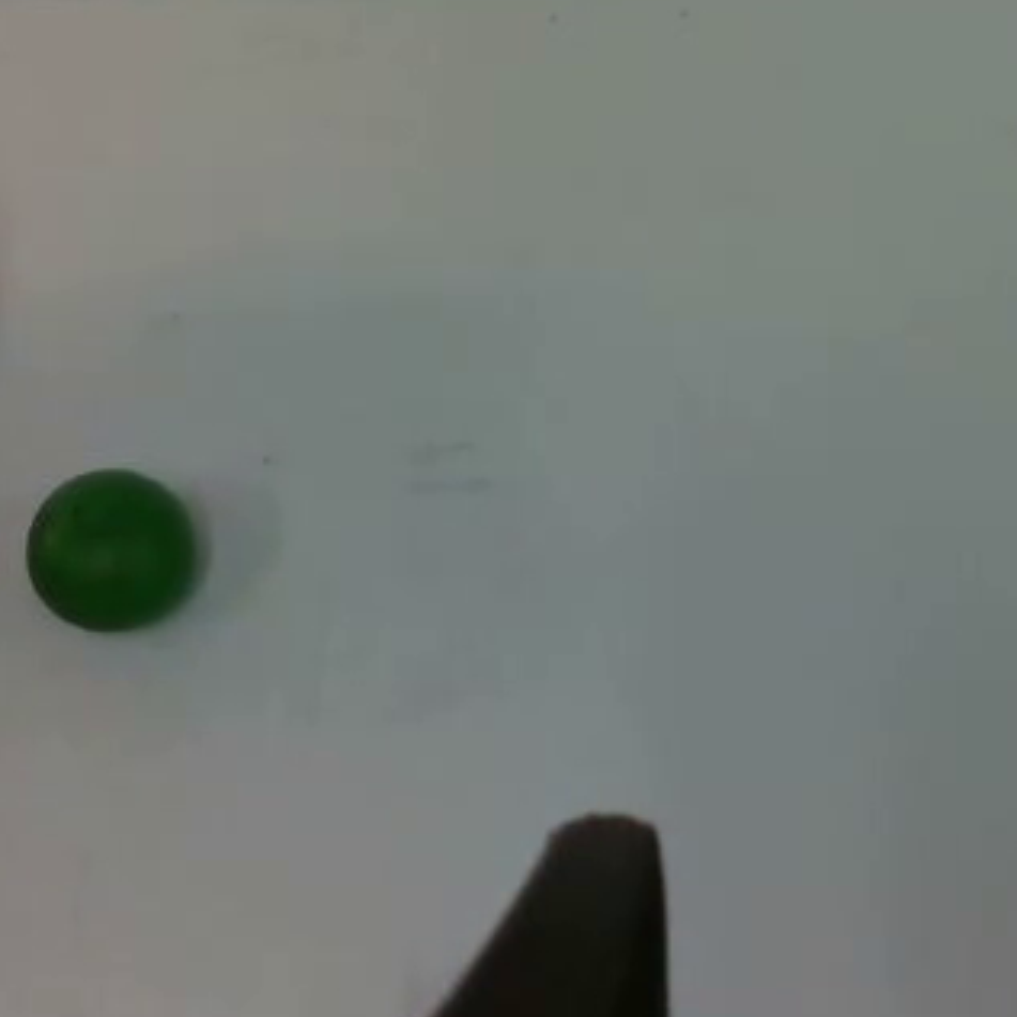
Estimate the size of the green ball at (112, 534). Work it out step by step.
Physical size ~ 4.3 cm
Edges: (112, 470), (112, 630)
Size in the image = 630 - 470 = 160 px
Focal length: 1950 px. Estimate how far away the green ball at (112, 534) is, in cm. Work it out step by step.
Distance from the camera = focal length * physical size / size in the image = 1950 * 4.3 / 160 = 52.4 cm
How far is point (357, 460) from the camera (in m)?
0.574
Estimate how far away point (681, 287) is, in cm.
59.7
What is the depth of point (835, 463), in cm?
55.9
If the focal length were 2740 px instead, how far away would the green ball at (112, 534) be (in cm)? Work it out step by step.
Distance from the camera = focal length * physical size / size in the image = 2740 * 4.3 / 160 = 73.6 cm
